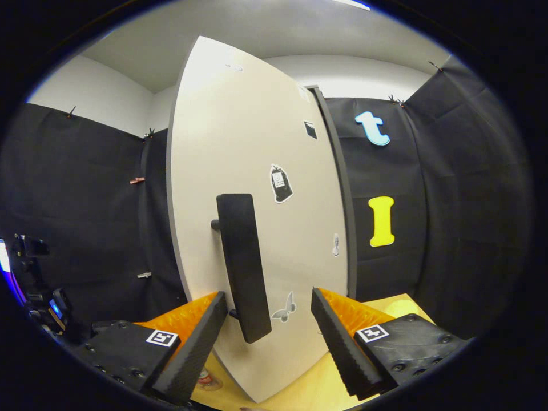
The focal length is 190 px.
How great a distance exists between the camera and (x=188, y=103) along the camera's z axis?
13.4 centimetres

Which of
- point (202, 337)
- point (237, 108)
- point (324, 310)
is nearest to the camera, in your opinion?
point (202, 337)

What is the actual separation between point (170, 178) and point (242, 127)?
0.361 ft

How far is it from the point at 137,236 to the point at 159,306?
55.3cm

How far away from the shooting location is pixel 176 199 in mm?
121

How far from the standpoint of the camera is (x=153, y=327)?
0.07 meters

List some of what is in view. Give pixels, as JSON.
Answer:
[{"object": "blue light", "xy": [56, 308]}]

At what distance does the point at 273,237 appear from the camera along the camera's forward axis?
197mm

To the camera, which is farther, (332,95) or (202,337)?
(332,95)

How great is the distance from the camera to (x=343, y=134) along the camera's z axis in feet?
3.05

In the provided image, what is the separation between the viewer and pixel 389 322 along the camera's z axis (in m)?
0.07

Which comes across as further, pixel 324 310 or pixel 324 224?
pixel 324 224

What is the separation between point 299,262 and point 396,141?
43.23 inches

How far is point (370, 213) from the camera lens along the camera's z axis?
2.969 ft

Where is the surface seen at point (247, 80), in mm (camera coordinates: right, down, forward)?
(-35, -209, 210)

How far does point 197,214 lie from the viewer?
13.3 cm

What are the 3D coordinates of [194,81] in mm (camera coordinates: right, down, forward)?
(-82, -152, 140)

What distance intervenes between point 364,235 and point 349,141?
60.0 centimetres
